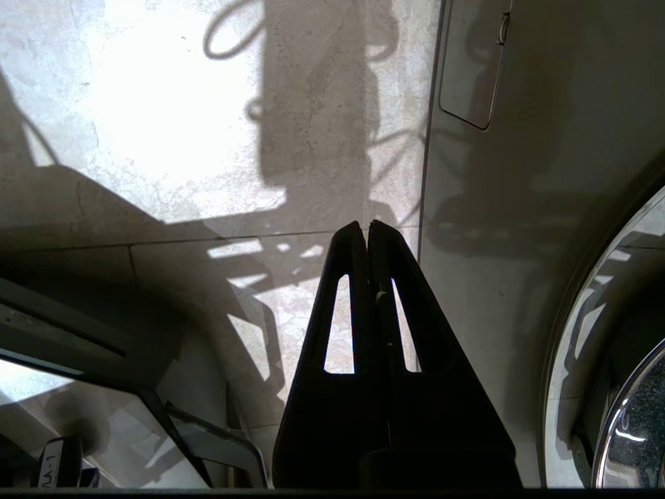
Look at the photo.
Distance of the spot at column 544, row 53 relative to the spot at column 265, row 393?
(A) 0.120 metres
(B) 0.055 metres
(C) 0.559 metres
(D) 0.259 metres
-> C
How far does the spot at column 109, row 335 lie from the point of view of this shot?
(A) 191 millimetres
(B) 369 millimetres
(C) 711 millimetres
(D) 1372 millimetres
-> B
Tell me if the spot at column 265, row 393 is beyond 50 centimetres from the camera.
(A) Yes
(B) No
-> A
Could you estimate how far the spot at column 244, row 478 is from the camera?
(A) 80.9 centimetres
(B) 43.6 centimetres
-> B
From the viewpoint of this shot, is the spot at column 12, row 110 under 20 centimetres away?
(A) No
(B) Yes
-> A
